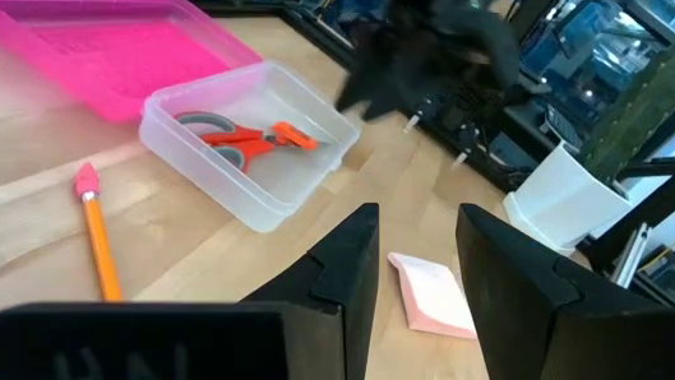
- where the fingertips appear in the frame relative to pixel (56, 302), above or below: above
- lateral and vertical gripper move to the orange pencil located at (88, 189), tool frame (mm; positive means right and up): (-193, -53)
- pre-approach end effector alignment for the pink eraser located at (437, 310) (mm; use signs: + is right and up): (+38, -190)
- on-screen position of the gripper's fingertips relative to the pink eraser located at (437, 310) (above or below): above
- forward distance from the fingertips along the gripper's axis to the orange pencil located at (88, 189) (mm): 136
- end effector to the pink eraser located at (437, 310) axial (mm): 189
